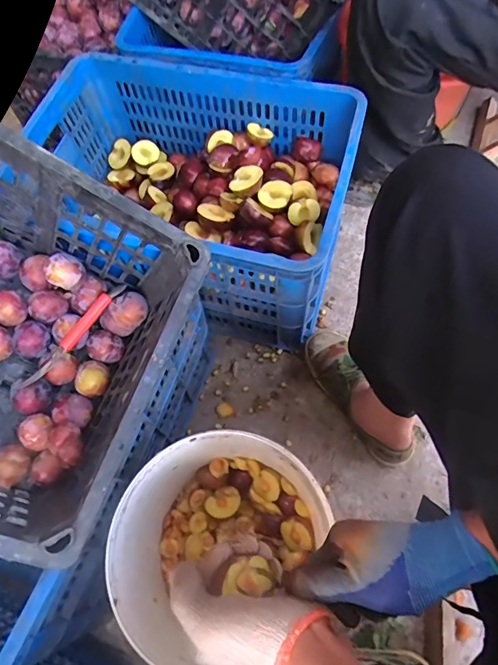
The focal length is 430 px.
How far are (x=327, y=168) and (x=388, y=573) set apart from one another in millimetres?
646

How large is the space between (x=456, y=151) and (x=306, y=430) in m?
0.540

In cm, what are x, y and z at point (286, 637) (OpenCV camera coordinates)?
(2.7, 21.7, 30.9)

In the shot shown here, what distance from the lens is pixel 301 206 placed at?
0.724 m

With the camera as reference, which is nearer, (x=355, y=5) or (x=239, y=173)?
(x=355, y=5)

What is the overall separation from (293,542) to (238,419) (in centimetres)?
26.2

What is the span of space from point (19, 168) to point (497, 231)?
1.480 ft

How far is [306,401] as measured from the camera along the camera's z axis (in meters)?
0.800

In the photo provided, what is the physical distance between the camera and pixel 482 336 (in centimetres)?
36.4

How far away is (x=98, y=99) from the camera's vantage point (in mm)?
835

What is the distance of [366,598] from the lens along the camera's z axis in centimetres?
32.7

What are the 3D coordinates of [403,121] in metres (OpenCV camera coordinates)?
(0.267, -0.364, 0.748)

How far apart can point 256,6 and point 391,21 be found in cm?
28.2

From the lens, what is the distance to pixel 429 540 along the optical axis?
33.7 cm

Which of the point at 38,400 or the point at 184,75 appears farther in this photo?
the point at 184,75

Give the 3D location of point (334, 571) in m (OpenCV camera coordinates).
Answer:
(0.068, 0.188, 0.341)

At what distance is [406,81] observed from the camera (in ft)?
2.173

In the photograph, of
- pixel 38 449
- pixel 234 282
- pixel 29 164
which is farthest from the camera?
pixel 234 282

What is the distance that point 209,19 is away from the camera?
2.596ft

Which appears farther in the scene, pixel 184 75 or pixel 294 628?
pixel 184 75

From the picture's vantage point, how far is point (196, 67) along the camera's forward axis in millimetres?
733

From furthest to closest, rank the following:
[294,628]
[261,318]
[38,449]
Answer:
1. [261,318]
2. [38,449]
3. [294,628]

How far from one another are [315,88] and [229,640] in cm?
73.8
